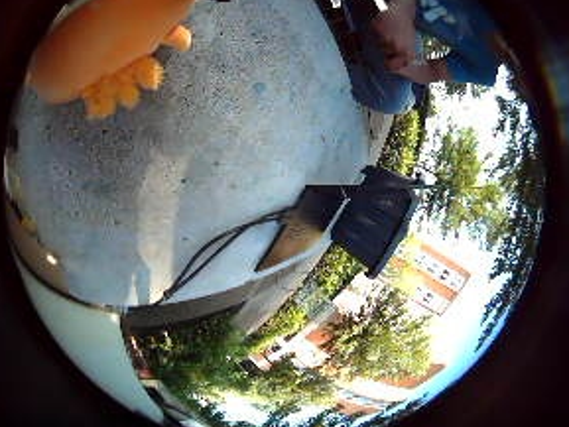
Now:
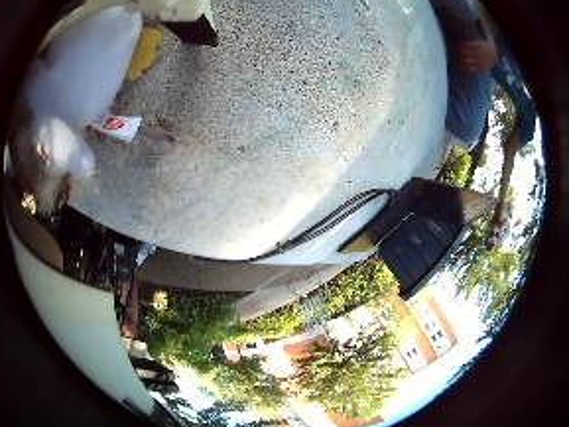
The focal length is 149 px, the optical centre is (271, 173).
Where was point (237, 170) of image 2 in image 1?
[91, 261]
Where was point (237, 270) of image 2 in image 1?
hidden
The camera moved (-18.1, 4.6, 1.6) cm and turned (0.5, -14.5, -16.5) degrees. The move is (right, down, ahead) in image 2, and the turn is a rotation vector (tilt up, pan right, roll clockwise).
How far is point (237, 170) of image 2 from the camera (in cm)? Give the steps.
In image 1: (91, 261)
Lens distortion: too large to triangulate
Estimated depth ≈ 10.7 cm
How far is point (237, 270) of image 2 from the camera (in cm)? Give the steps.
In image 1: hidden, so can't triangulate
Estimated depth ≈ 121.9 cm
